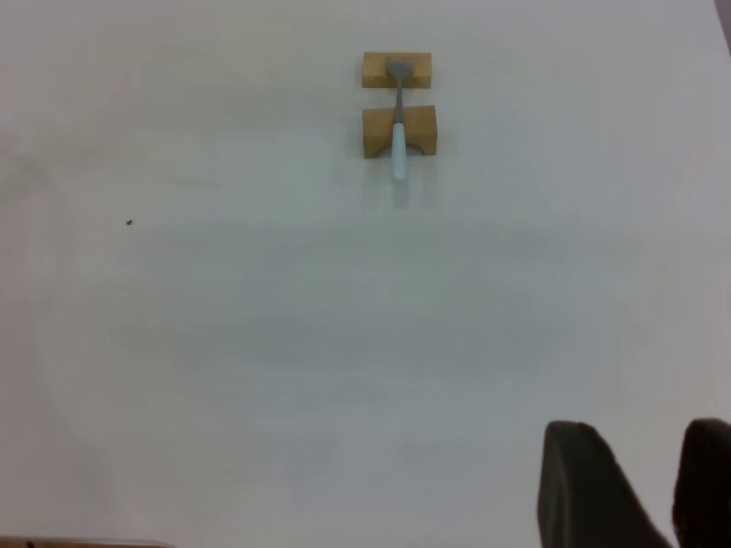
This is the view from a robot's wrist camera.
**Question:** Please report the distance between the lens and the spoon at [399, 144]. A rough figure will do. Reply in plain English.
**Answer:** From where the picture was taken, the spoon at [399, 144] is about 55cm away.

**Question:** Say the depth of the point at [304, 468]. A rough figure will do. Reply in plain English.
**Answer:** The point at [304, 468] appears at a camera distance of 46cm.

**Question:** i need the depth for the point at [454, 177]
A rough figure will do. Reply in plain English.
**Answer:** Seen from the camera, the point at [454, 177] lies at a depth of 58cm.

**Question:** In three-dimensional space, how far apart are the spoon at [399, 144] and the point at [304, 468]? A rough figure will do. Reply in plain English.
**Answer:** The distance from the spoon at [399, 144] to the point at [304, 468] is 26cm.

**Question:** Depth difference? the point at [131, 74] vs. the point at [466, 276]. A rough figure will do. Reply in plain English.
**Answer:** The distance from the camera to the point at [131, 74] exceeds that to the point at [466, 276] by 11cm.

**Question:** Say whether the point at [621, 510] sits closer to the lens than the point at [601, 249] does.
**Answer:** Yes.

